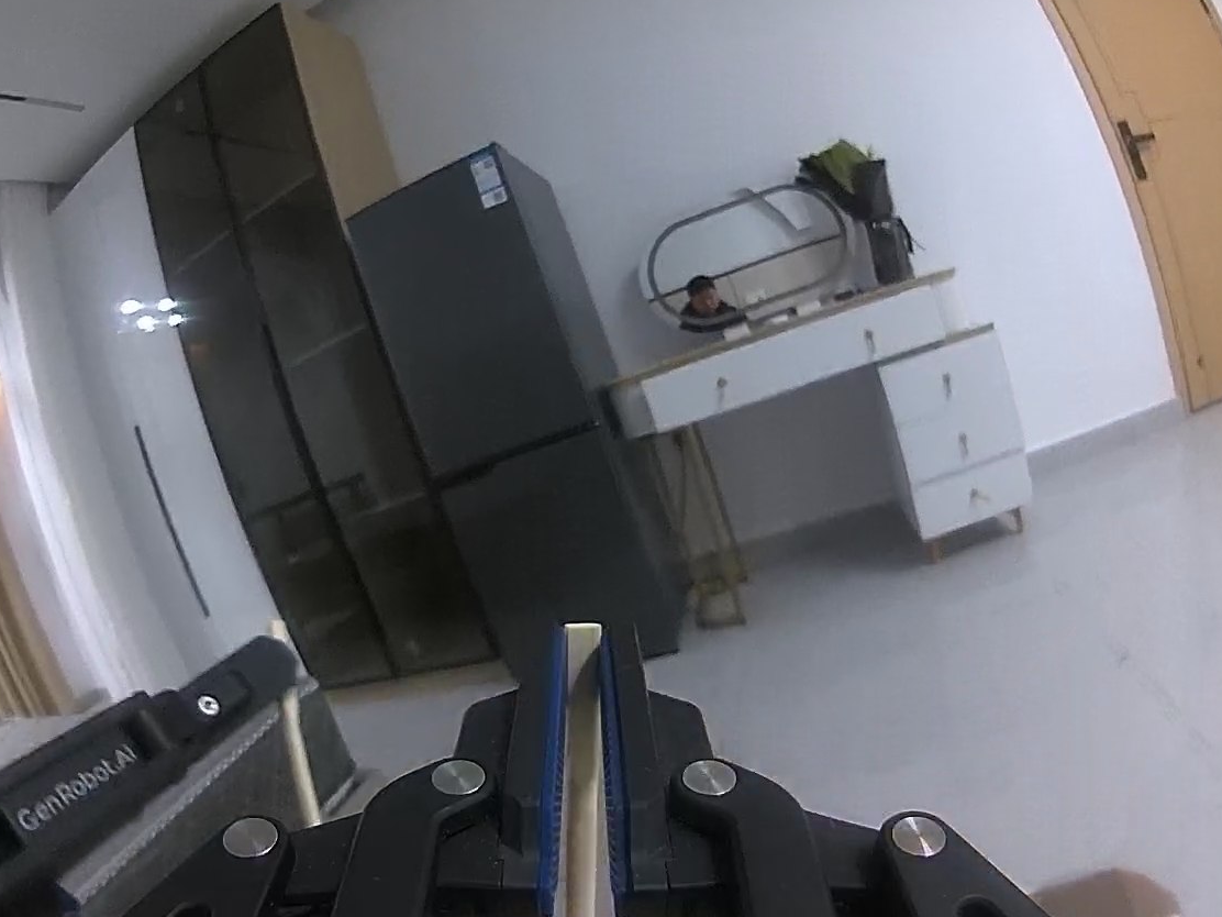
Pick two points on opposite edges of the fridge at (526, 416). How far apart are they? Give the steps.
Physical size ≈ 51.5 cm
Endpoints: (420, 453), (605, 390)
Size in the image = √((605 - 420)² + (453 - 390)²) = 195 px
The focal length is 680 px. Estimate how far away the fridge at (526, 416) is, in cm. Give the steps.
Distance from the camera = focal length · physical size / size in the image = 680 · 51.5 / 195 = 179.6 cm
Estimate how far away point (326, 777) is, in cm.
99.8
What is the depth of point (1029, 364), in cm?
181.5
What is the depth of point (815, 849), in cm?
6.1
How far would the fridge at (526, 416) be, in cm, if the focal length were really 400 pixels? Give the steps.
Distance from the camera = focal length · physical size / size in the image = 400 · 51.5 / 195 = 105.6 cm
